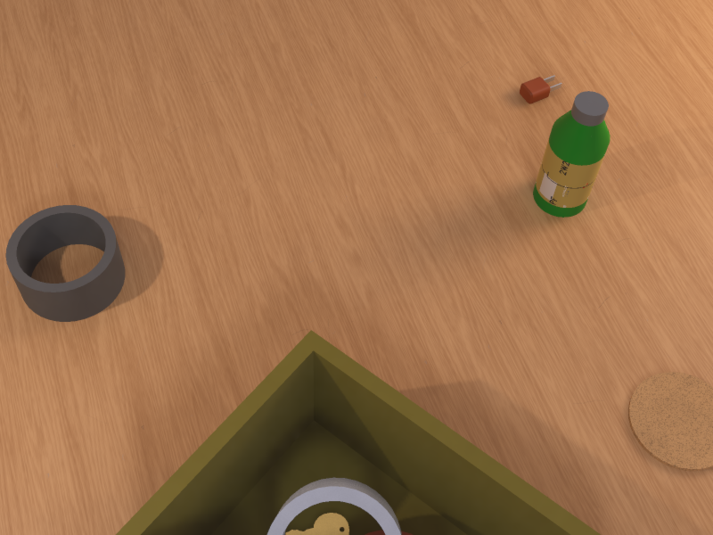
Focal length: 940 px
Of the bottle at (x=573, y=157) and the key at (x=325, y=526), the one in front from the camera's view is the key.
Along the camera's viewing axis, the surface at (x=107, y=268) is 80.5cm out.
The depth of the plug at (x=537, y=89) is 98.9cm.
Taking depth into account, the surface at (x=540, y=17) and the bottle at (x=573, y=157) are 30.3cm apart.
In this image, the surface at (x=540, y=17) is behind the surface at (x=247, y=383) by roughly 28.1cm.
